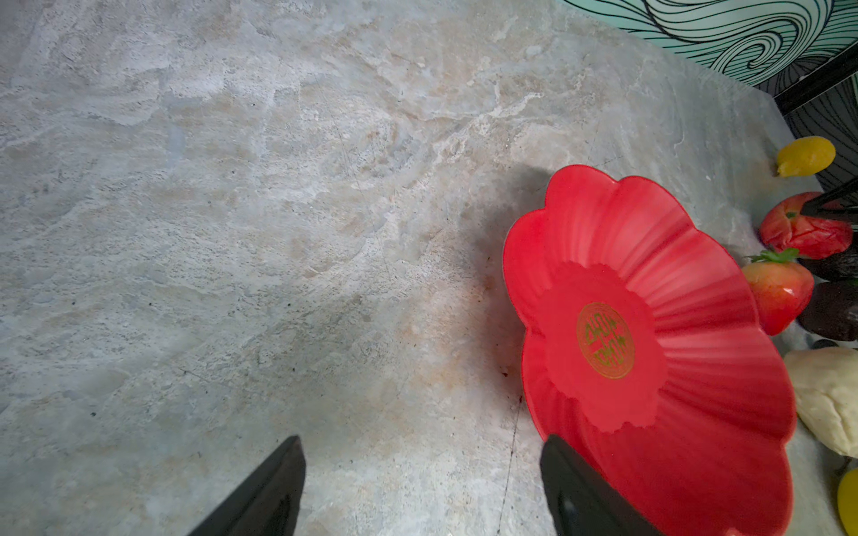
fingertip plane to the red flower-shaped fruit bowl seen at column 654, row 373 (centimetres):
13.3
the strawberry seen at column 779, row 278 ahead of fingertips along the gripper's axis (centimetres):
20.2
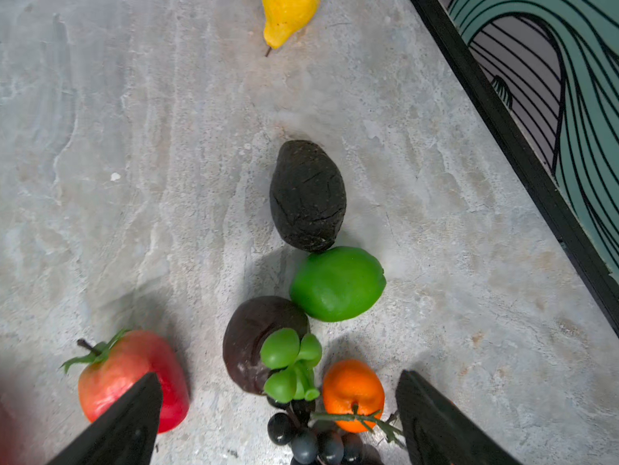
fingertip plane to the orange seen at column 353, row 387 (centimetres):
5.4
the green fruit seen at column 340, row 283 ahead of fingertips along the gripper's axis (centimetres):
7.9
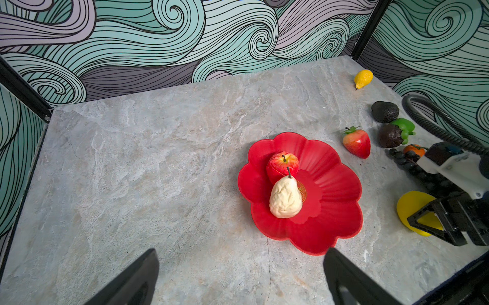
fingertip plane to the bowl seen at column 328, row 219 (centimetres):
19.6
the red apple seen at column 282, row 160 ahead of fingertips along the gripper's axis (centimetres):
25.8
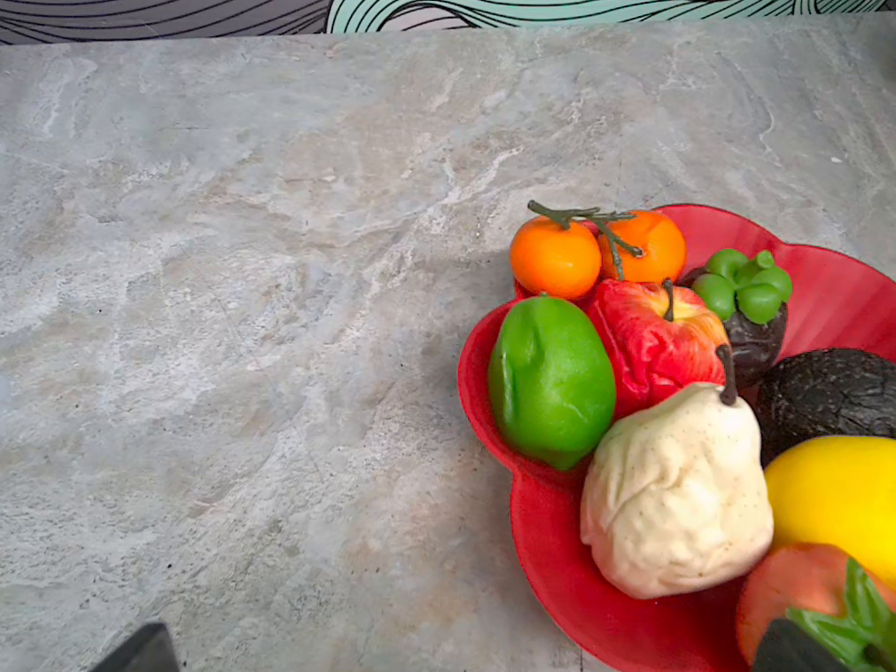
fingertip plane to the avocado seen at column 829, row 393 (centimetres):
15.6
